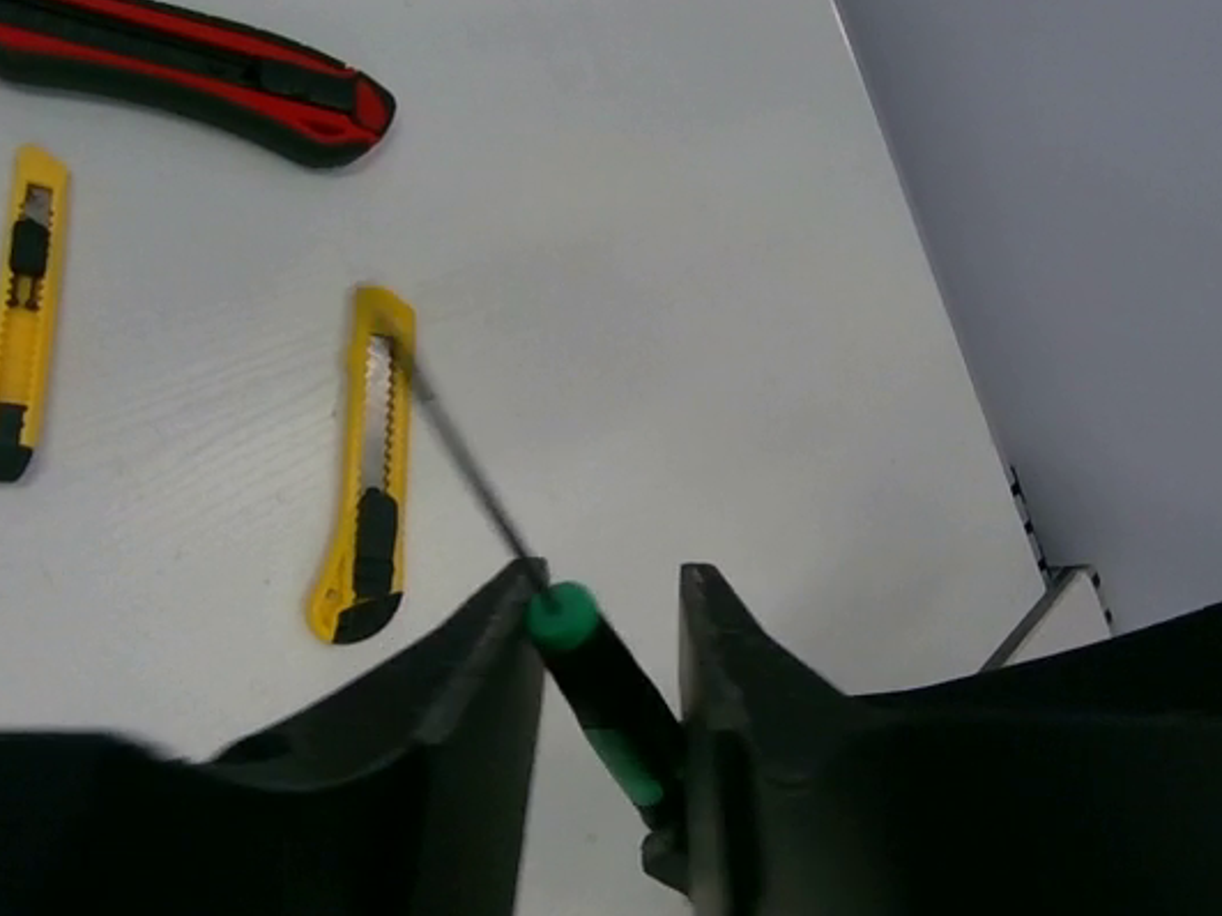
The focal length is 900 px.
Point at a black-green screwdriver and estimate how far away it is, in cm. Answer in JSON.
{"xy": [634, 730], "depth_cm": 12.8}
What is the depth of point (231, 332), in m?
0.30
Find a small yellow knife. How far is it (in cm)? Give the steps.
Location: (362, 578)
Edges: (347, 643), (400, 300)
Apparent size = sqrt((400 - 347)**2 + (643 - 300)**2) = 347 px
Real size ~ 12.5 cm
Distance from the camera = focal length * real size / apparent size = 900 * 12.5 / 347 = 32.4 cm
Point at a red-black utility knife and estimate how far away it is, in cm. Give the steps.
Location: (24, 26)
Edges: (134, 101), (161, 6)
Apparent size = sqrt((161 - 134)**2 + (101 - 6)**2) = 99 px
Real size ~ 3.1 cm
Distance from the camera = focal length * real size / apparent size = 900 * 3.1 / 99 = 28.2 cm
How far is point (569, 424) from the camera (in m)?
0.38
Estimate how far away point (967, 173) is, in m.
0.57
